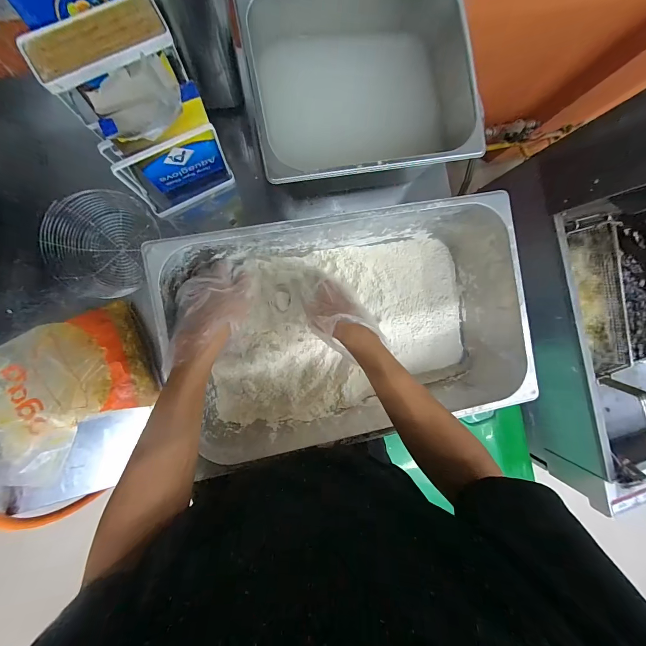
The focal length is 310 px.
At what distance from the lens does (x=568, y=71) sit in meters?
1.01

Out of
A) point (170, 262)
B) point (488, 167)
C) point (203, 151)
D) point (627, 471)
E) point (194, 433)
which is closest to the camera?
point (194, 433)

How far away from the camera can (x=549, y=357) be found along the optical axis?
69.5 centimetres

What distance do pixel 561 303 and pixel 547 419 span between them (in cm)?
30.3

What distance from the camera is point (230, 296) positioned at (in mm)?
413

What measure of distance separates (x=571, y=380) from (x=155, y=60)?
88.4 cm

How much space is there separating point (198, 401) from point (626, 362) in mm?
883

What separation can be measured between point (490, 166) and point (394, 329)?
1.23m

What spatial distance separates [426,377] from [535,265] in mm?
377

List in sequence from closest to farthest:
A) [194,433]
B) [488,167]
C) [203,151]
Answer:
1. [194,433]
2. [203,151]
3. [488,167]

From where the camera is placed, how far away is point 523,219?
683 mm

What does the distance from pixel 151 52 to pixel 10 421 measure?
0.60 m

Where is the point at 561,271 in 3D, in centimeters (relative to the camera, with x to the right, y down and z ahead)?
(47.0, -10.2, 60.7)

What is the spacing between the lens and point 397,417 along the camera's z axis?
40.1 cm

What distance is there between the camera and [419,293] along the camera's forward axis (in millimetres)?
577

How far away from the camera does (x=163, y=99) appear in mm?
378

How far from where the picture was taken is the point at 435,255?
1.885 feet

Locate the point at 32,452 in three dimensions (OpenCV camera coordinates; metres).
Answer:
(-0.518, 0.230, 0.549)

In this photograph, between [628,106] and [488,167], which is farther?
[488,167]

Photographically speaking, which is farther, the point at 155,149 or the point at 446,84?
the point at 446,84

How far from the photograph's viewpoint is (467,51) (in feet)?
1.44

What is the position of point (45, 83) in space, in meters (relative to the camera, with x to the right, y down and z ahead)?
(-0.292, -0.252, 0.324)

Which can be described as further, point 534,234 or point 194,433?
point 534,234
